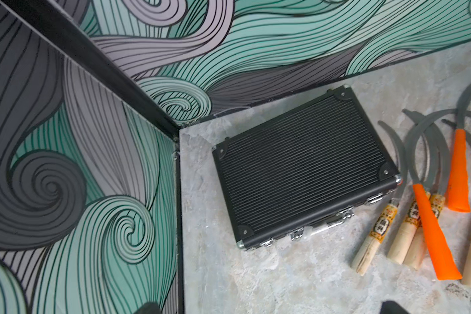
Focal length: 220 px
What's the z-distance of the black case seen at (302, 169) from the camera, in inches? 15.7 in from the camera.
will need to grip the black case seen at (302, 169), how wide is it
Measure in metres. Best guess: 0.294 m.
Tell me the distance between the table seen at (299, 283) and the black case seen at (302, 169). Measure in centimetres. Estimated: 19.3 cm.
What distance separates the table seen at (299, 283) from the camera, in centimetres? Estimated at 40.6 cm.
